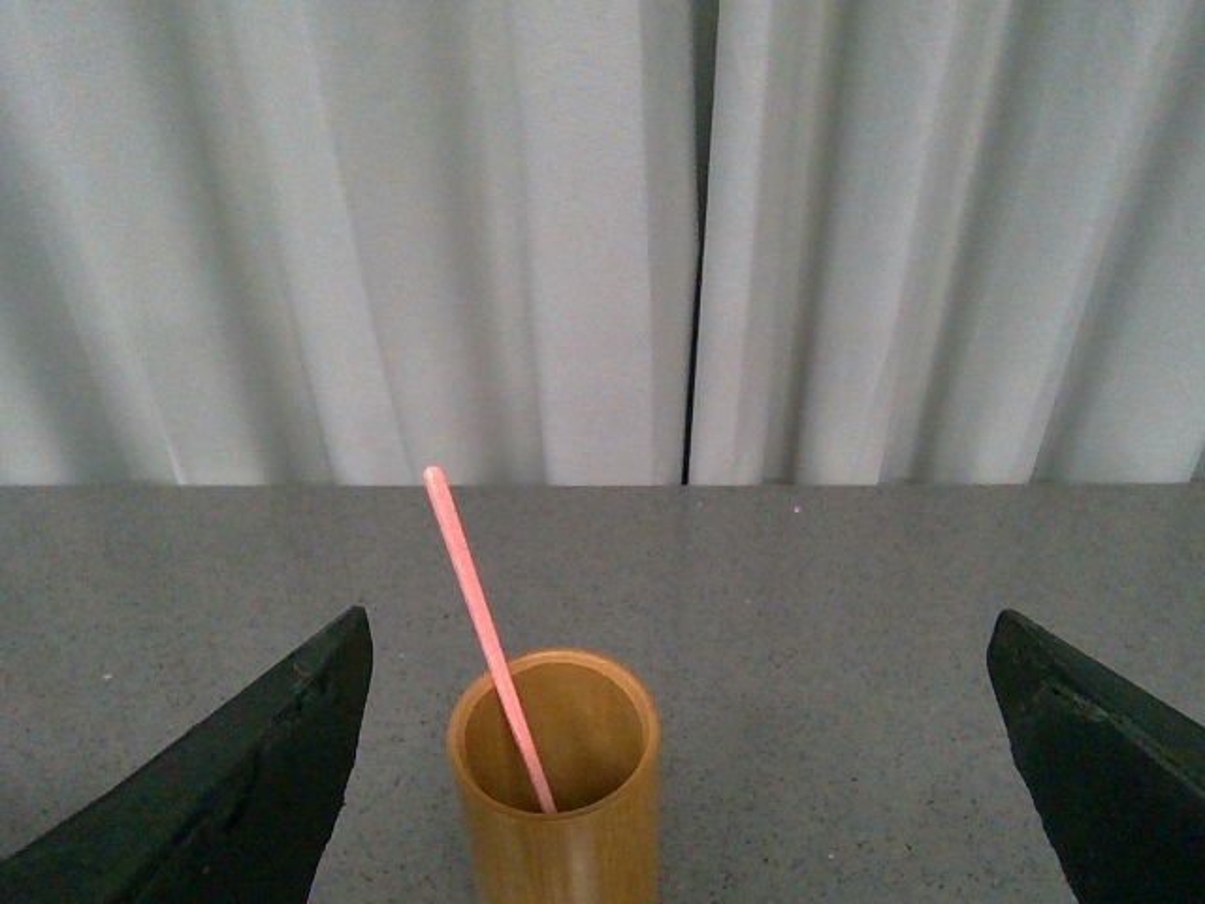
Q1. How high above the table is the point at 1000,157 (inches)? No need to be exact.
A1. roughly 11 in

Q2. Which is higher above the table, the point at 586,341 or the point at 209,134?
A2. the point at 209,134

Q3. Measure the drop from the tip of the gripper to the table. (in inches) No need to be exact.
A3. roughly 11 in

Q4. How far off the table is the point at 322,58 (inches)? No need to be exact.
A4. roughly 14 in

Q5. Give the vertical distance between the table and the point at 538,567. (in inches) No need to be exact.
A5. roughly 0 in

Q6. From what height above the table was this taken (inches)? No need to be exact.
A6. roughly 14 in

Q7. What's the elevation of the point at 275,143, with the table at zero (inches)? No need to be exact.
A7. roughly 12 in

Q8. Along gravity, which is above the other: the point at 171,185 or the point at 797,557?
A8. the point at 171,185

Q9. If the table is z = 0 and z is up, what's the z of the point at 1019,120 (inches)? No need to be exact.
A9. roughly 12 in

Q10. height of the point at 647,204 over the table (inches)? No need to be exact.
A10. roughly 10 in

